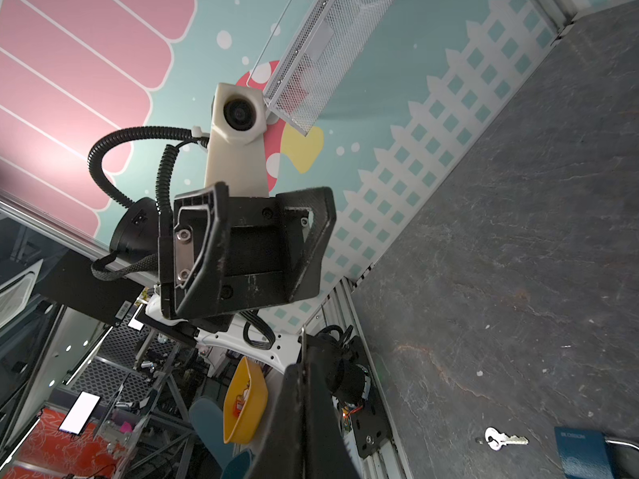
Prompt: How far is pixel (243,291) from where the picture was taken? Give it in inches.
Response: 6.2 in

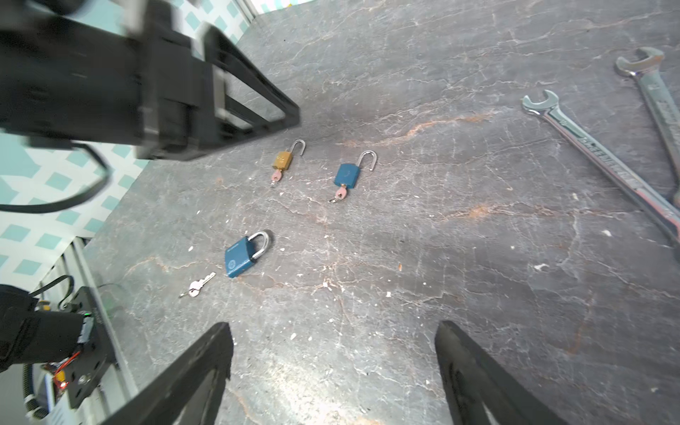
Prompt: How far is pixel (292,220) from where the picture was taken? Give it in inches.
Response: 11.6 in

